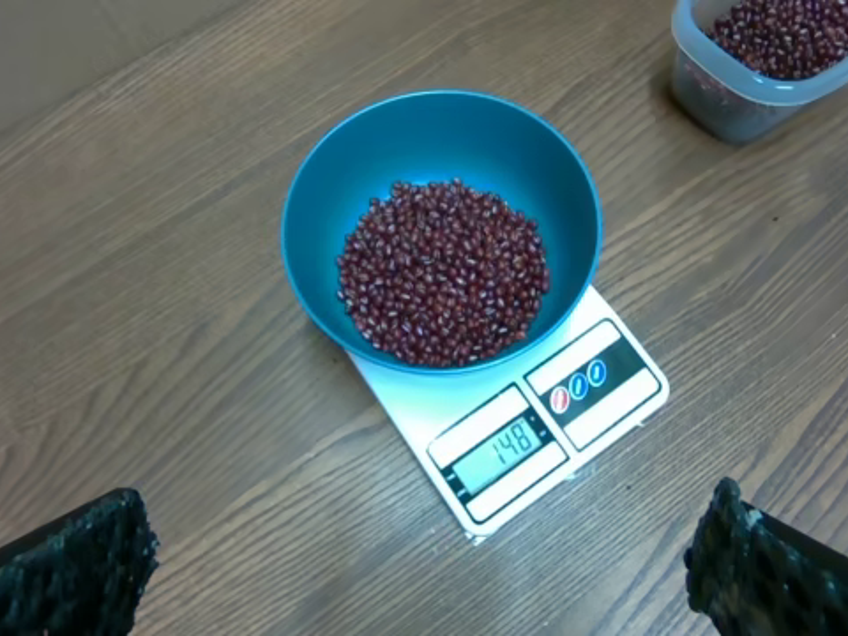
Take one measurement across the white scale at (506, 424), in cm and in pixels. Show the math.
True span ≈ 15.3 cm
Opposite edges: (412, 451), (615, 312)
Apparent span = √((615 − 412)² + (451 − 312)²) = 246 px
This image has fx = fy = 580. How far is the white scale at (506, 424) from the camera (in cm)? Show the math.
Distance = focal length × true span / apparent span = 580 × 15.3 / 246 = 36.1 cm
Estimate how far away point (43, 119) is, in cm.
47.2
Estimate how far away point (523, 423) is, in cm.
34.4
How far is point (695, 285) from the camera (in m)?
0.389
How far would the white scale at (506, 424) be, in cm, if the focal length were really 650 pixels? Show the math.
Distance = focal length × true span / apparent span = 650 × 15.3 / 246 = 40.4 cm
